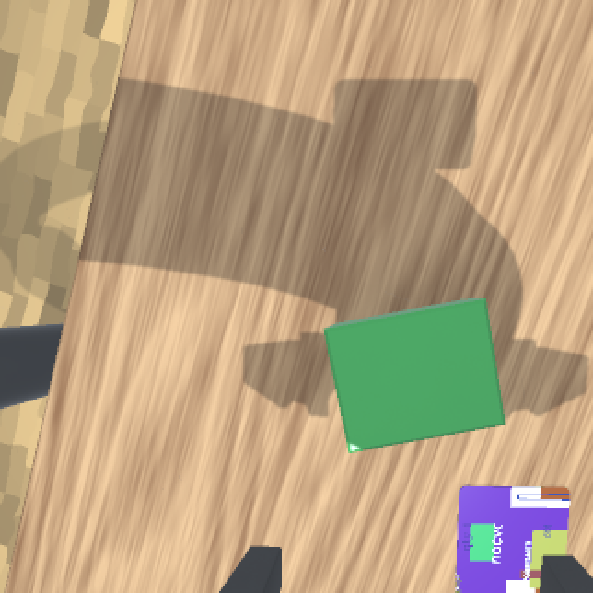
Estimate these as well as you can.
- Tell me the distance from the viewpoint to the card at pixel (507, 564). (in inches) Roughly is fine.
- 8 inches
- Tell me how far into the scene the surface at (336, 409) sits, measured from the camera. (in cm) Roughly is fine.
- 22 centimetres
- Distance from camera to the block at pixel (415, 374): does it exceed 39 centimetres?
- no
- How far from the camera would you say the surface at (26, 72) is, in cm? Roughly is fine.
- 100 centimetres
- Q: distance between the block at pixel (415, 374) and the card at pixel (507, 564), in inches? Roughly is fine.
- 5 inches
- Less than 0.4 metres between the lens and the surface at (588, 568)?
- yes
